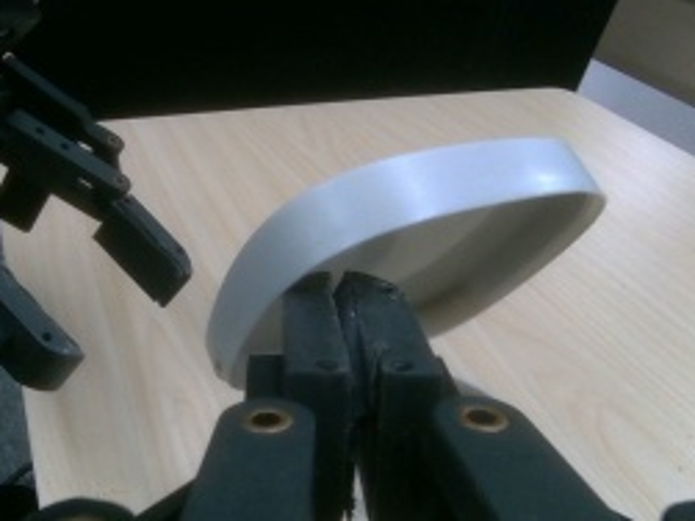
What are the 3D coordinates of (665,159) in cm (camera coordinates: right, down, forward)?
(28.4, -9.1, 57.7)

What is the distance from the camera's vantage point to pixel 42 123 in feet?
0.727

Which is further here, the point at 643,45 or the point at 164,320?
the point at 643,45

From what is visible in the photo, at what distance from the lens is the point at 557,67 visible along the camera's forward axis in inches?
54.04

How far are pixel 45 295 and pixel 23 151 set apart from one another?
11.6 centimetres

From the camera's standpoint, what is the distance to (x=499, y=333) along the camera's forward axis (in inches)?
13.51

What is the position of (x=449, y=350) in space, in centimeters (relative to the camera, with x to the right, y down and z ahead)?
(5.3, 4.8, 32.4)

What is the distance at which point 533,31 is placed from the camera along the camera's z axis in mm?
1263

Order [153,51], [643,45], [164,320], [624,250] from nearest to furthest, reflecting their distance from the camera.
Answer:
[164,320] → [624,250] → [153,51] → [643,45]

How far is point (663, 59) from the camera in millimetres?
1844

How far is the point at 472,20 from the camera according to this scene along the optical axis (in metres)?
1.154

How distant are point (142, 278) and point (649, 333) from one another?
0.290 meters

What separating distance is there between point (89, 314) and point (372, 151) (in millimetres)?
274

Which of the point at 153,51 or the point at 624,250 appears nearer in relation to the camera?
the point at 624,250

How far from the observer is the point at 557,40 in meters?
1.317

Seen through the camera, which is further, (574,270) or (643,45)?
(643,45)

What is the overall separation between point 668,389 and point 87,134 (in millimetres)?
310

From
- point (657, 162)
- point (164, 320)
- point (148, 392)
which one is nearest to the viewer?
point (148, 392)

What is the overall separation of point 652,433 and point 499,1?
1.042 m

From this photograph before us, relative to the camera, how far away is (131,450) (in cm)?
24.0

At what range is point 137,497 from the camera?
0.224 meters

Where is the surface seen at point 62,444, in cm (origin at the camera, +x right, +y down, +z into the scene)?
(-11.8, 7.6, 23.5)

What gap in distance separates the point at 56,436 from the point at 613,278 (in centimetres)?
34.2
